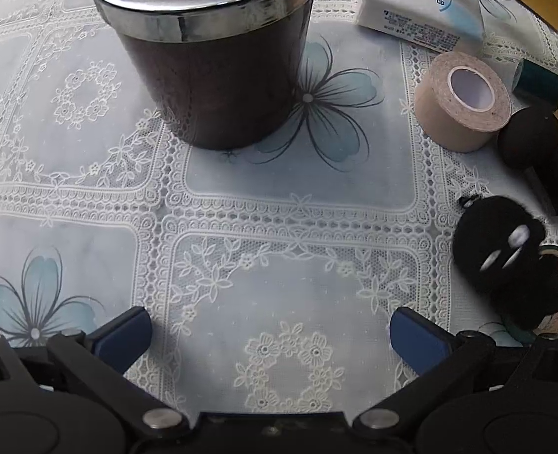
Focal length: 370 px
> Tell me the distance between the black fuzzy toy at (498, 254) and the dark lidded jar at (210, 25).
5.6 in.
> If you stretched a string from the table at (185, 204) straight to the beige tape roll at (463, 100), how long would it be?
6.0 in.
> Work out whether the black fuzzy toy at (498, 254) or the table at (185, 204) is the more distant one.
The table.
> Give me the direct distance from the surface at (331, 44) to the surface at (99, 140).
5.6 in.
> Depth estimate for the surface at (476, 16), please.
6.8 in.
> Give me the range from the camera to the dark lidded jar at (210, 25).
3.6 in.
